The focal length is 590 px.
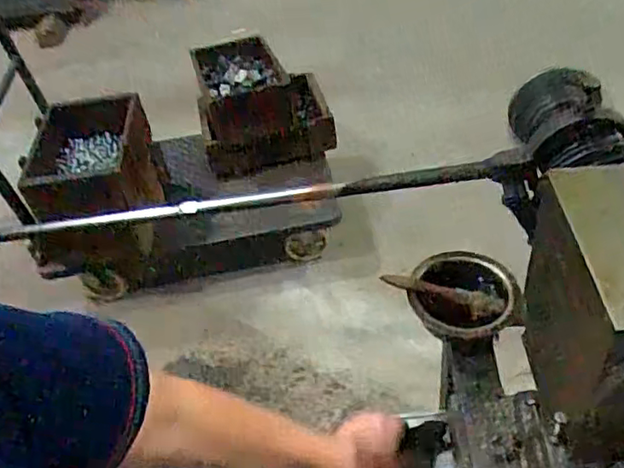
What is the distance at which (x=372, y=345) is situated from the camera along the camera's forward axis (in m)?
1.694

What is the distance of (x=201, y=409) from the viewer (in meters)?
0.472

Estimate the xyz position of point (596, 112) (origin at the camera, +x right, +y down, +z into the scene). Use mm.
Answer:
(276, -118, 561)

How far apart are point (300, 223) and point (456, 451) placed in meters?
1.156

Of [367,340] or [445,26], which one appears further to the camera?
[367,340]

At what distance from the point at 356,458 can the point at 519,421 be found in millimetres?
203

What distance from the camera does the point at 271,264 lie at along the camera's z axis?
1964 mm

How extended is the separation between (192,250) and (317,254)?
0.415 m

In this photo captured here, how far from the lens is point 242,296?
5.979 feet

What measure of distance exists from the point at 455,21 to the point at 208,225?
4.622 ft

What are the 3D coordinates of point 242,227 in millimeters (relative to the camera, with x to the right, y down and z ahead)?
(-211, -19, 1829)

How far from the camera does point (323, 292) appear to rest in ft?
5.946

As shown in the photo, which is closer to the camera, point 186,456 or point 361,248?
point 186,456

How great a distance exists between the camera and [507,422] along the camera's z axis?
66.0 centimetres

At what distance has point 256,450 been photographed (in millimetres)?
515

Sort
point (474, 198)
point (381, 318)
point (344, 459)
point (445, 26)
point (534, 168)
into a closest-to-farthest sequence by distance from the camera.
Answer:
point (445, 26) → point (344, 459) → point (534, 168) → point (474, 198) → point (381, 318)

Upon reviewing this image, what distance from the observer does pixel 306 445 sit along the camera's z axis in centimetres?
55.0

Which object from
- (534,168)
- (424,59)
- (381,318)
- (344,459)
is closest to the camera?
(424,59)

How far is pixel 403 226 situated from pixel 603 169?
4.084 feet

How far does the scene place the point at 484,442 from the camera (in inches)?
25.35

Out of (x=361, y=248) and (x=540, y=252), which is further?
(x=361, y=248)

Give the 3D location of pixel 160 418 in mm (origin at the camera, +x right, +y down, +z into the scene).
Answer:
(-112, 137, 446)

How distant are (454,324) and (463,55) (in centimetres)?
37.8
